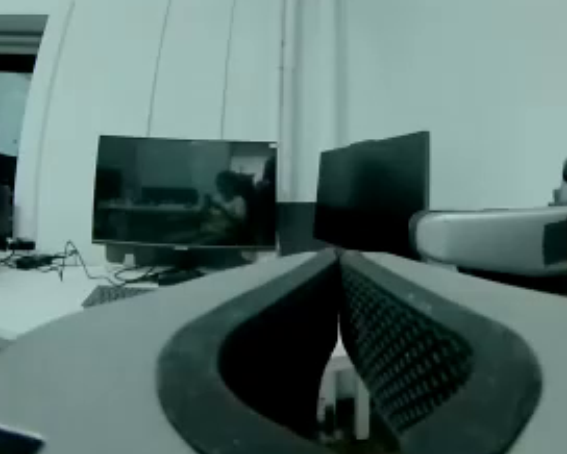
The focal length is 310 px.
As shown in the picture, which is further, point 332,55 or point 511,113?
point 332,55

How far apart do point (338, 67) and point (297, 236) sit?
0.752 meters

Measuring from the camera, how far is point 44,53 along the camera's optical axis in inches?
43.72

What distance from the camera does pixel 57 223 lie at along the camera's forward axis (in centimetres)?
124.2

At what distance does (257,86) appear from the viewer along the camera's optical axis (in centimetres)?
126.5

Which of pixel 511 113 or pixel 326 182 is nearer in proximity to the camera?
pixel 511 113

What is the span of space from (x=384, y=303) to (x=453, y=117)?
981 millimetres

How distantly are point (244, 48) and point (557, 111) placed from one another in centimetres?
121.6

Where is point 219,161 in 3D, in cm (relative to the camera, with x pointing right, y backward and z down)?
(-21.6, -104.9, -21.0)

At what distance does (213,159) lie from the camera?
3.436 ft

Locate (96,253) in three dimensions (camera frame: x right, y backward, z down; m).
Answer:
(-0.749, -1.274, 0.143)

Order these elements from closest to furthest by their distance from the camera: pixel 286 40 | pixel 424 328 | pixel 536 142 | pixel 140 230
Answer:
pixel 424 328
pixel 536 142
pixel 140 230
pixel 286 40

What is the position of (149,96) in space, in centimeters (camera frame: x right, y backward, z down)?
(-58.4, -121.8, -50.7)

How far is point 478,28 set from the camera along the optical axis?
67.8cm

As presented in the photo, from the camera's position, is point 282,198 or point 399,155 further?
point 282,198

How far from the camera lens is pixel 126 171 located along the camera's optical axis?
103.4 cm

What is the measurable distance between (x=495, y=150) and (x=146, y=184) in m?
1.079

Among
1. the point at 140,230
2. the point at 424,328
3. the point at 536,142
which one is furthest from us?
the point at 140,230

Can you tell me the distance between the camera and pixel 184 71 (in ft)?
4.003

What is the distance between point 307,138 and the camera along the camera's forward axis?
1.303 m

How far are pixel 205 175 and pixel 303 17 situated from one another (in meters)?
0.876

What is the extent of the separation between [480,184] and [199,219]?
0.881 metres

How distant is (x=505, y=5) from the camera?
56.8 cm
